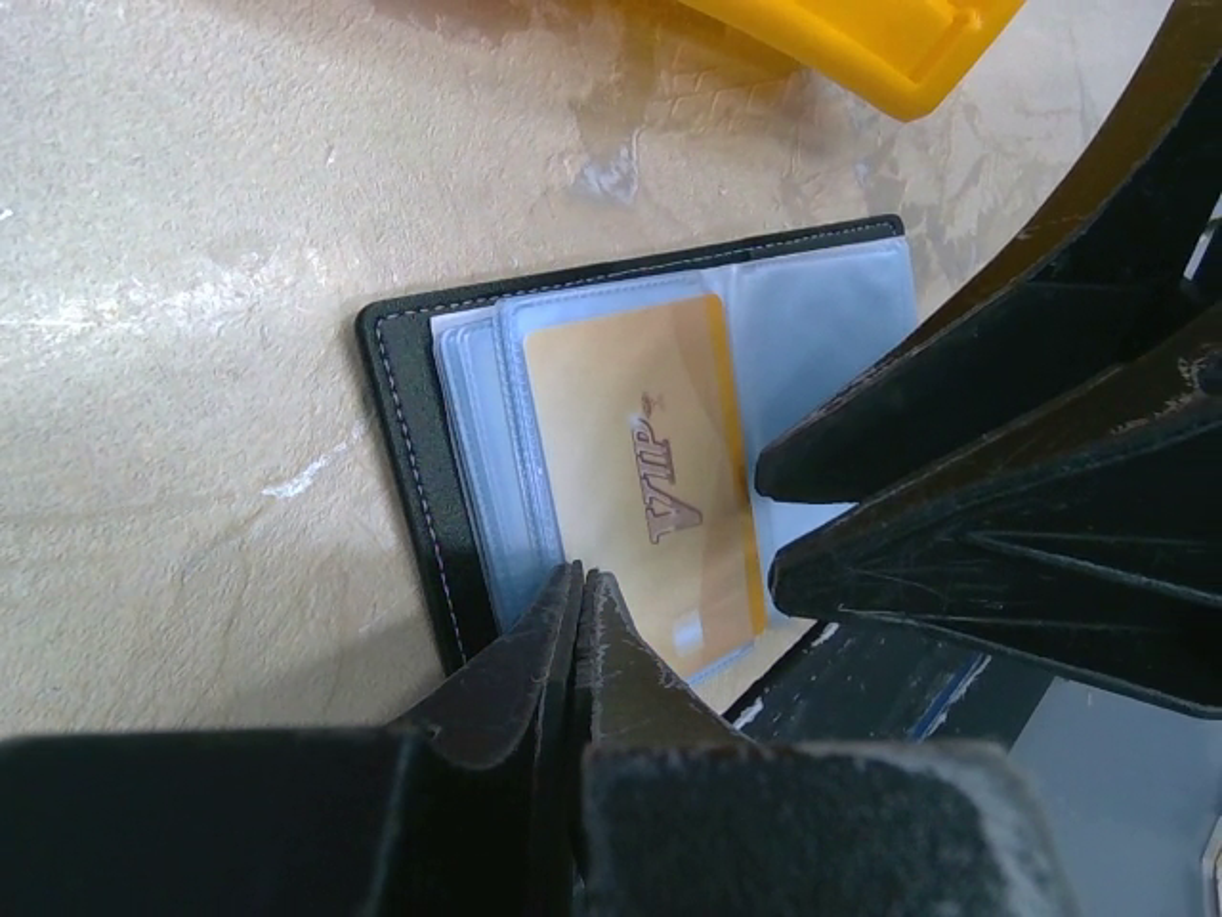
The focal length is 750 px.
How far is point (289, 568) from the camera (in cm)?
12.7
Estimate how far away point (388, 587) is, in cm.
13.9
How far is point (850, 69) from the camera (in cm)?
18.3
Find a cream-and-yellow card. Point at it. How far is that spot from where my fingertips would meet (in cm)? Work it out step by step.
Where the fingertips would meet: pixel (582, 588), depth ≈ 14.8 cm
Cream-and-yellow card: pixel (631, 386), depth ≈ 15.7 cm
Ahead = object depth − fingertip depth = 15.7 − 14.8 = 0.9 cm
Right of the fingertips ≈ 1.0 cm
Down from the fingertips ≈ -4.1 cm
Straight-line distance = √(ahead² + right² + down²) = √(0.9² + 1.0² + (-4.1)²) = 4.3 cm
